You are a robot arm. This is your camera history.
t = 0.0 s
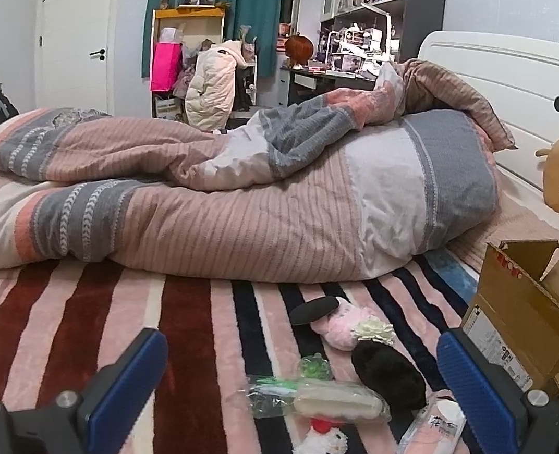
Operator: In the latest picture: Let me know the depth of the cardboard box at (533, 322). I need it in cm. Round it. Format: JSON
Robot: {"estimate_cm": 23}
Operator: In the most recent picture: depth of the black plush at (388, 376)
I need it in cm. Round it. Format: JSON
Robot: {"estimate_cm": 28}
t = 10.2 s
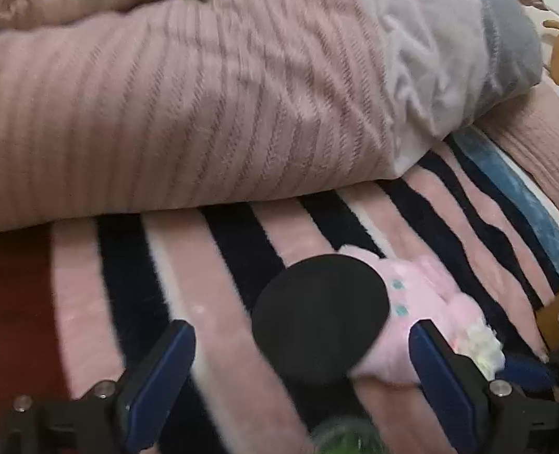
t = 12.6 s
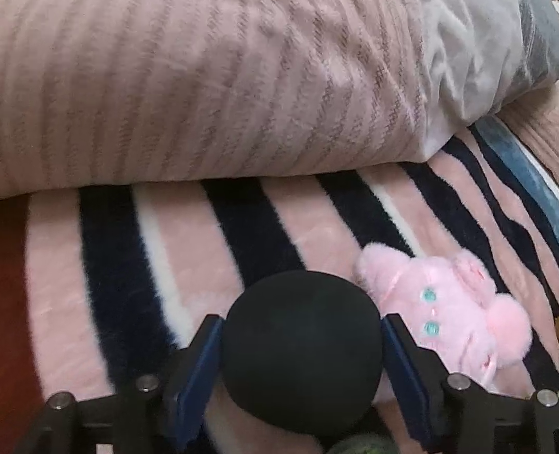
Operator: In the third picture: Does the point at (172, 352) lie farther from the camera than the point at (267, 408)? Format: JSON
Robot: {"estimate": true}
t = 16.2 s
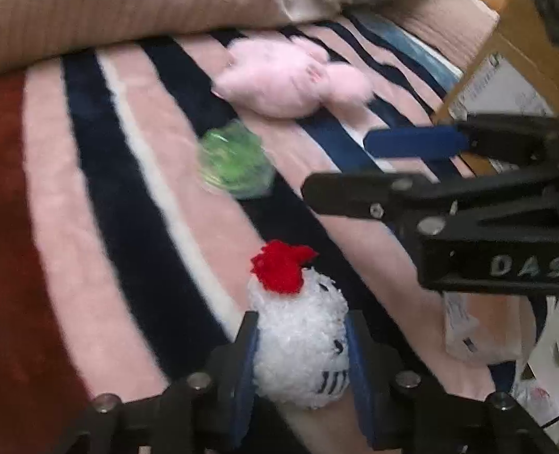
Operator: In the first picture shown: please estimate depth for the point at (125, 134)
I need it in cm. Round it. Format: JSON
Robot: {"estimate_cm": 60}
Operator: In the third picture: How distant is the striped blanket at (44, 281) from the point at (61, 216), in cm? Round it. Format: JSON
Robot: {"estimate_cm": 4}
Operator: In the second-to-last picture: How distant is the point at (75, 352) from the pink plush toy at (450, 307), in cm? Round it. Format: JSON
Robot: {"estimate_cm": 16}
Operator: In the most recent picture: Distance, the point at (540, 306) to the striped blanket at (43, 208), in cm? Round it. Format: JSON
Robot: {"estimate_cm": 33}
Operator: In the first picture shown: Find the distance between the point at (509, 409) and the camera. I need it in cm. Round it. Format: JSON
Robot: {"estimate_cm": 6}
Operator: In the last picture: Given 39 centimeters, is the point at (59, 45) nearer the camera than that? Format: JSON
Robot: {"estimate": true}
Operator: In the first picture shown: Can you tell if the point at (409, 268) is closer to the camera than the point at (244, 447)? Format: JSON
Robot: {"estimate": false}
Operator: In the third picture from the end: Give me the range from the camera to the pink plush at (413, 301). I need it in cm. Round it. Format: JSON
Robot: {"estimate_cm": 15}
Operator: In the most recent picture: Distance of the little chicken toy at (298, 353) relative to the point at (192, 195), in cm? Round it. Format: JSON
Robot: {"estimate_cm": 10}
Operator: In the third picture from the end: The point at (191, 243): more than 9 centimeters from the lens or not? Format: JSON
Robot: {"estimate": true}
